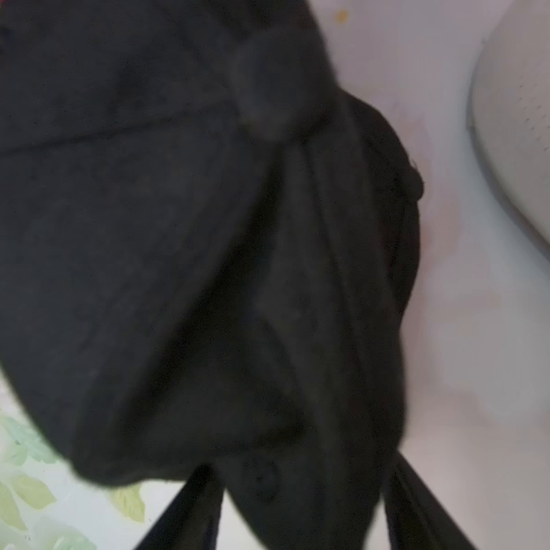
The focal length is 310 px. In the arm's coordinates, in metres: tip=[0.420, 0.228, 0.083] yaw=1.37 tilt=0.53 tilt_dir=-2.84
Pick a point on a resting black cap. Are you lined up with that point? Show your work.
Resting black cap: at (178, 212)
Where the gripper would land: (341, 389)
Offset right in the image ≈ -0.013 m
Offset up in the image ≈ 0.064 m
Image right, in the arm's axes = (cos(yaw), sin(yaw)) = (cos(1.37), sin(1.37)) = (0.199, 0.980)
Image up, in the arm's axes = (-sin(yaw), cos(yaw)) = (-0.980, 0.199)
Move = offset right · image right + offset up · image up = -0.013 · (0.199, 0.980) + 0.064 · (-0.980, 0.199) = (-0.065, 0.000) m
New position = tip + move = (0.420, 0.228) + (-0.065, 0.000) = (0.355, 0.228) m
Length of the move = √((-0.065)² + 0.000²) = 0.065 m
Lined up (within 0.02 m)? 0.065 ≥ 0.02, so no
